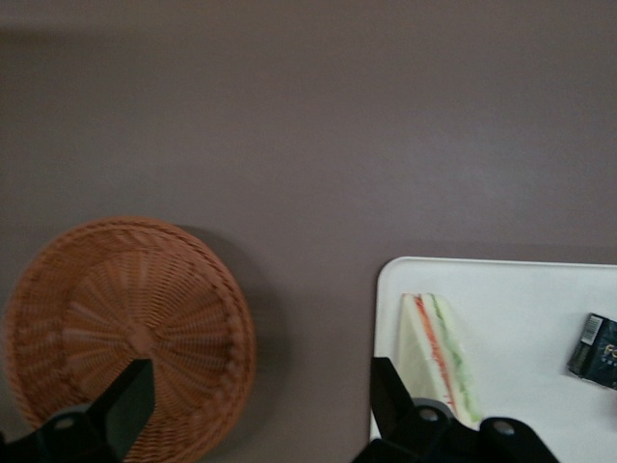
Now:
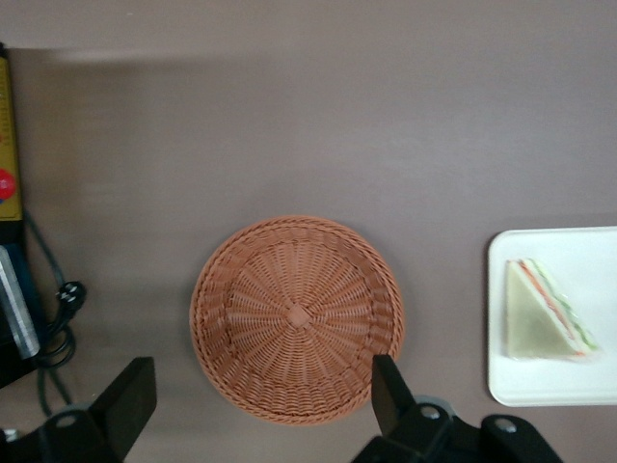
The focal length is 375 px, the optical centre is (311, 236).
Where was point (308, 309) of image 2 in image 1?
[153, 331]
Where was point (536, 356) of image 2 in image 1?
hidden
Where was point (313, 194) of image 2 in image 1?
[174, 194]
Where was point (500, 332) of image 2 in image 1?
hidden
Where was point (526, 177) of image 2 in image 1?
[431, 192]
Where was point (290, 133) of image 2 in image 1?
[153, 121]
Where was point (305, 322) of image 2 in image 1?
[148, 347]
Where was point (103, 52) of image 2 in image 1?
out of view
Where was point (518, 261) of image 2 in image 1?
[415, 296]
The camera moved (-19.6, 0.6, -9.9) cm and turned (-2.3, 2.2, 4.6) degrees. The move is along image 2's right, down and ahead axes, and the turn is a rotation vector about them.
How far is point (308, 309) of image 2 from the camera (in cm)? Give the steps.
Same point in image 1: (153, 331)
Lens distortion: small
Corrected for the turn = (153, 331) rotated by (2.3, -2.2, -4.6) degrees = (145, 330)
Parallax in x = 145 - 308 = -163 px
Pixels from centre = 145 - 311 = -166 px
Depth = (focal length * move right - pixels from centre * move ahead) / parallax = (375 * (-19.6) - (-166) * (-9.9)) / (-163) = (-7350 - 1643.4) / (-163) = -8993.4 / (-163) = 55.2 cm
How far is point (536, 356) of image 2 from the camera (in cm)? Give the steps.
Same point in image 1: hidden, so can't triangulate
Estimated depth ~ 56.1 cm
